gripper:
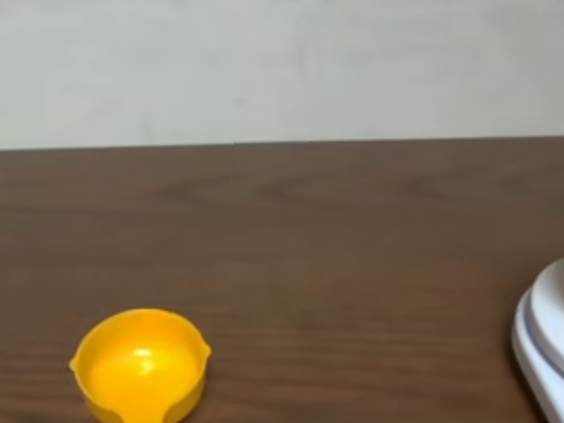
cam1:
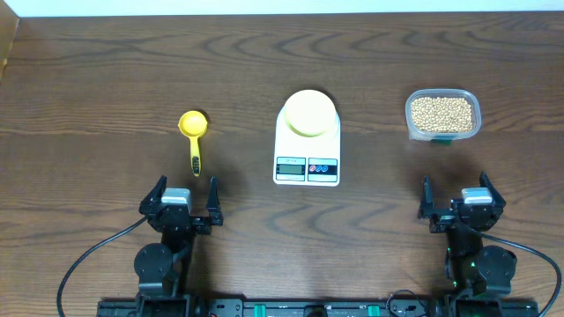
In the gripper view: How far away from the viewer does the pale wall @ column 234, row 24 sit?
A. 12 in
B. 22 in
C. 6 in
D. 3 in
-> B
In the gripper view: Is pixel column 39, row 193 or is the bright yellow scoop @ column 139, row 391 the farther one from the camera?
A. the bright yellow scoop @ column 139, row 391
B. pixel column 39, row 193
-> B
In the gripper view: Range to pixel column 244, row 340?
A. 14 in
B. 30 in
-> A
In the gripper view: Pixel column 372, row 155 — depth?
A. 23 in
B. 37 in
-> A
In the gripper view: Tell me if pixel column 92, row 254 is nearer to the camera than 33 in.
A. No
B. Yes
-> B
